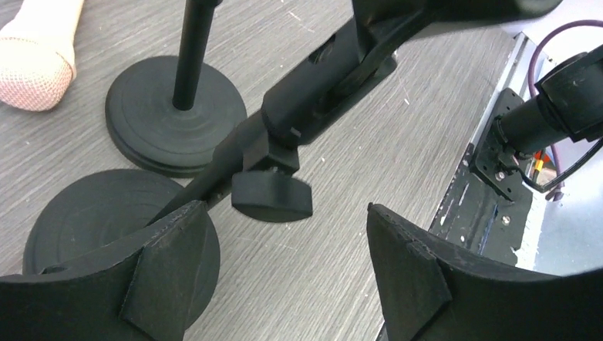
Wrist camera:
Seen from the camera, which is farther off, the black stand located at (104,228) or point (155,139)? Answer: point (155,139)
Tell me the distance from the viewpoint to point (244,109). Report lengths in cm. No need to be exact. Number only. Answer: 30
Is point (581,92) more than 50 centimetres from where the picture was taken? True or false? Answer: False
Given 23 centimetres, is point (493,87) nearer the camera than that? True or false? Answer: False
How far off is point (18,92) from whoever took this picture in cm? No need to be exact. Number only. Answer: 21
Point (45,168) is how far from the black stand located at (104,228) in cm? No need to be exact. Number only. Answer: 7
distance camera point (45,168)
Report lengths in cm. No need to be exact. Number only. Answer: 22
